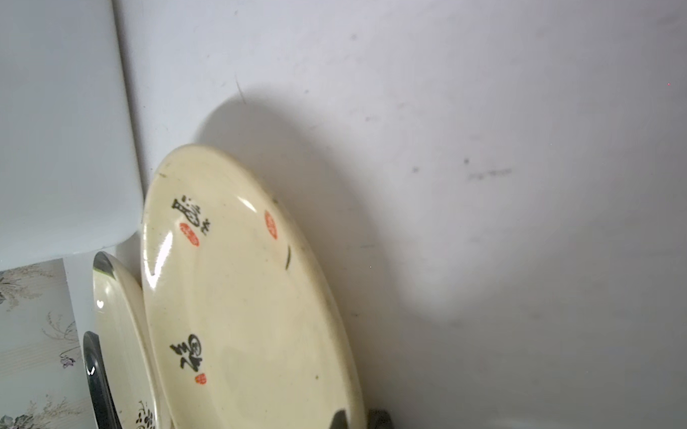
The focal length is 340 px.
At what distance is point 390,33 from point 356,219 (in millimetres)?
42

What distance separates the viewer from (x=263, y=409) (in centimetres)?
13.5

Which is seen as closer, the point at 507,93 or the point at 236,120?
the point at 507,93

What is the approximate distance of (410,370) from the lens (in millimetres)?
86

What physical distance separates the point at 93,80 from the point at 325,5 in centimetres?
16.8

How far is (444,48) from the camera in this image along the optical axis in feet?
0.227

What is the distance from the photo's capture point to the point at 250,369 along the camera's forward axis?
0.138 meters

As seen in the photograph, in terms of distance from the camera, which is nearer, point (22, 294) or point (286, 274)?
point (286, 274)

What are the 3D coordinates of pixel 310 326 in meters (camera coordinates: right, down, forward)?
(-0.010, 0.033, 0.105)

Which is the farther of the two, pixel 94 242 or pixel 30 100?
pixel 94 242

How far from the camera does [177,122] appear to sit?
0.566 feet

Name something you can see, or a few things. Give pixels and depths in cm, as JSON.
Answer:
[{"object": "small cream plate", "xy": [244, 327], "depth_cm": 13.6}]

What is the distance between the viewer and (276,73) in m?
0.108

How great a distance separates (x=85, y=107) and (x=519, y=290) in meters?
0.224

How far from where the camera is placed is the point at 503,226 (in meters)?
0.065

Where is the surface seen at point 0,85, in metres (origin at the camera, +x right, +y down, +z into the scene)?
(-0.157, -0.055, 0.166)

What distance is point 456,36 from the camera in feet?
0.221

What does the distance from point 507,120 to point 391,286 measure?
45 millimetres
